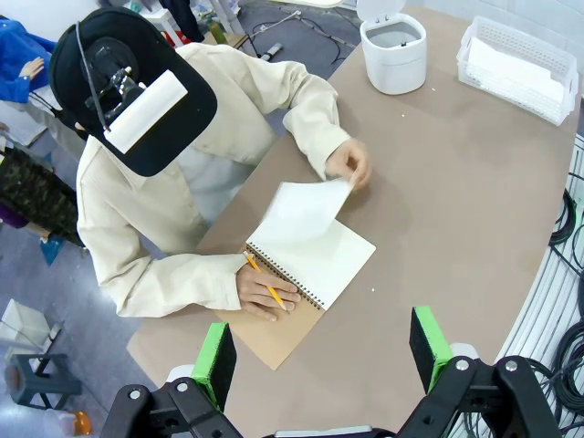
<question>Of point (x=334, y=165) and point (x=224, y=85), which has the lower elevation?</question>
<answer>Point (x=334, y=165) is lower.</answer>
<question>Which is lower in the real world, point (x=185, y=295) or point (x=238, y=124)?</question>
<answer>It's point (x=185, y=295).</answer>
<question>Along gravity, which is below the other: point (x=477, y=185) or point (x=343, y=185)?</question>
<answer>Point (x=477, y=185) is lower.</answer>
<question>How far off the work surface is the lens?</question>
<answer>It's 559 mm up.</answer>
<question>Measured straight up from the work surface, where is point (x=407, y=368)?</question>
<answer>It's 0 mm up.</answer>
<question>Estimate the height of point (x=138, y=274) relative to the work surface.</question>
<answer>Its height is 74 mm.</answer>
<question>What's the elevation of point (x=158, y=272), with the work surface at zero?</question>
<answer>Its height is 75 mm.</answer>
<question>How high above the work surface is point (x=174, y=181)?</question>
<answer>Its height is 110 mm.</answer>
